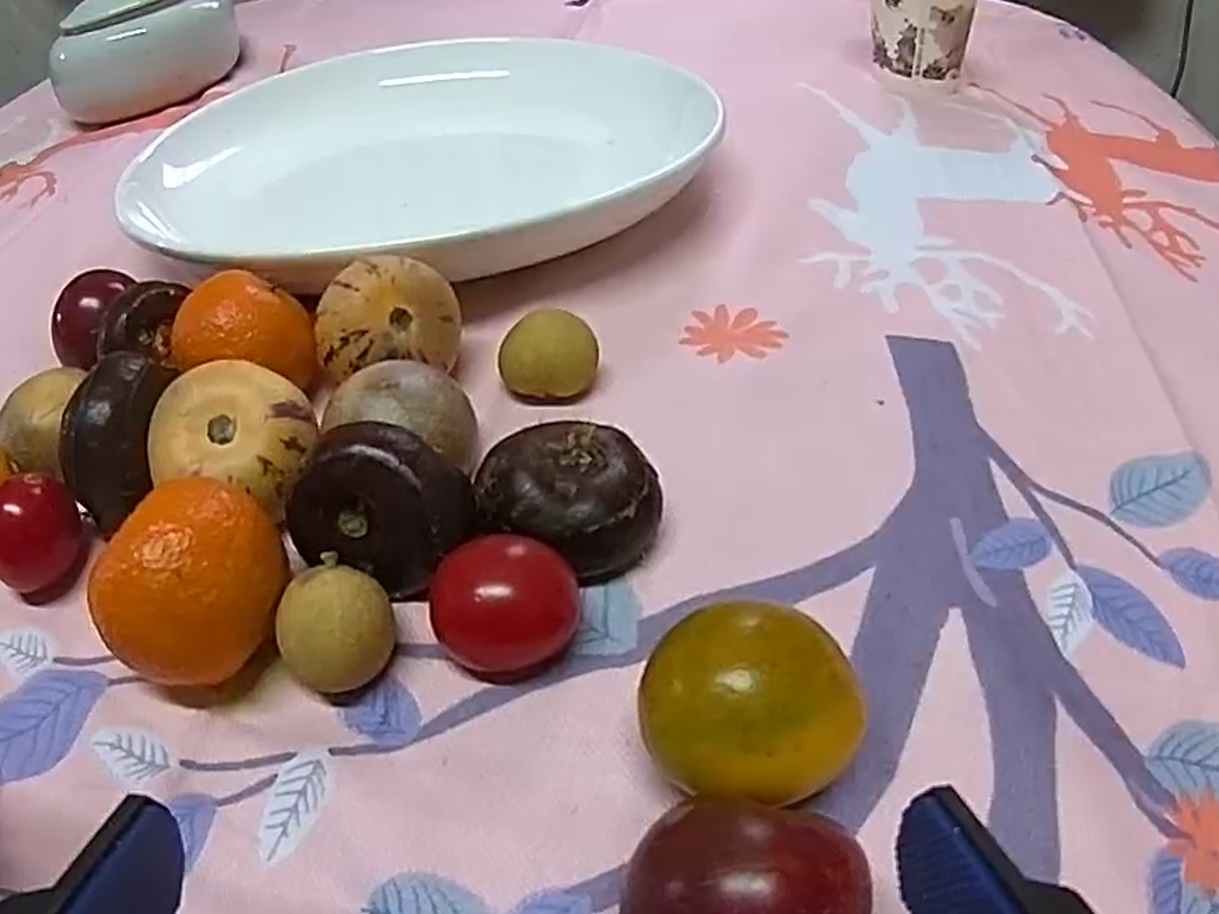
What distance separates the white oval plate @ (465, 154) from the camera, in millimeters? ~355mm.
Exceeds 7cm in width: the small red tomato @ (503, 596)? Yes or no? No.
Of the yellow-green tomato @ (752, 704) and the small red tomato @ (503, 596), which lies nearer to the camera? The yellow-green tomato.
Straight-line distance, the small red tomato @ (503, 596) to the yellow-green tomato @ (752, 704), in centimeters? ~5.7cm.
